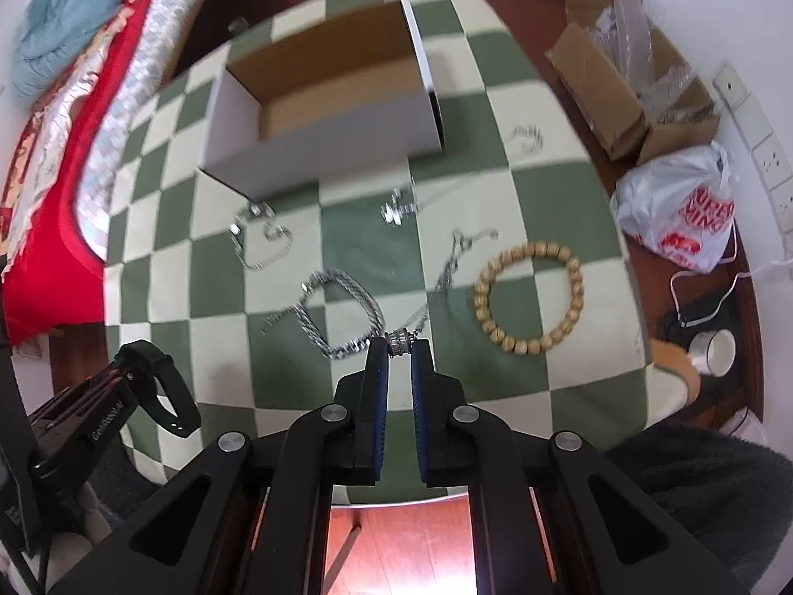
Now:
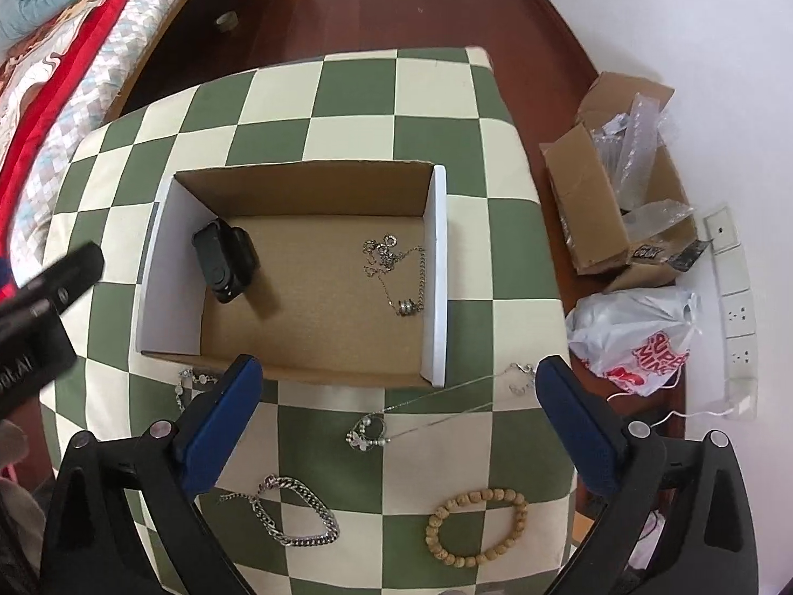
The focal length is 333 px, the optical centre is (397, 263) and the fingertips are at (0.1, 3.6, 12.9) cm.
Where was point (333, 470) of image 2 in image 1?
[372, 254]
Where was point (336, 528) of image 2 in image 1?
[381, 318]
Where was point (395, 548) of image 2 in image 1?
[445, 338]
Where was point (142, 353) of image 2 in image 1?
[207, 170]
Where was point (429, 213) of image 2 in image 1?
[408, 29]
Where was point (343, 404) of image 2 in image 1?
[375, 188]
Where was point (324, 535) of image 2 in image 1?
[369, 332]
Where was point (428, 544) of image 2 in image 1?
[480, 319]
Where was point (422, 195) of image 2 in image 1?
[406, 30]
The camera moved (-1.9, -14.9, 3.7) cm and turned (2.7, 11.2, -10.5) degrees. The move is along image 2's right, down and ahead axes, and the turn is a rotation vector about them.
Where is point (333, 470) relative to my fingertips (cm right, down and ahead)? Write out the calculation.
In image 1: (372, 254)
Lens distortion: too large to triangulate
Depth by eye ~ 19.5 cm
Right of the camera ~ -4.5 cm
Down from the camera ~ 14.3 cm
Offset = (right, down, depth) - fingertips = (-4.5, 14.3, 19.5) - (0.1, 3.6, 12.9) = (-4.6, 10.7, 6.6) cm
Between the fingers? no
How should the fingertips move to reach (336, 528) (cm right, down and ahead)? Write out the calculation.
In image 1: (381, 318)
Lens distortion: too large to triangulate
Depth by eye ~ 18.2 cm
Right of the camera ~ -4.4 cm
Down from the camera ~ 19.2 cm
Offset = (right, down, depth) - fingertips = (-4.4, 19.2, 18.2) - (0.1, 3.6, 12.9) = (-4.5, 15.6, 5.3) cm
Between the fingers? no
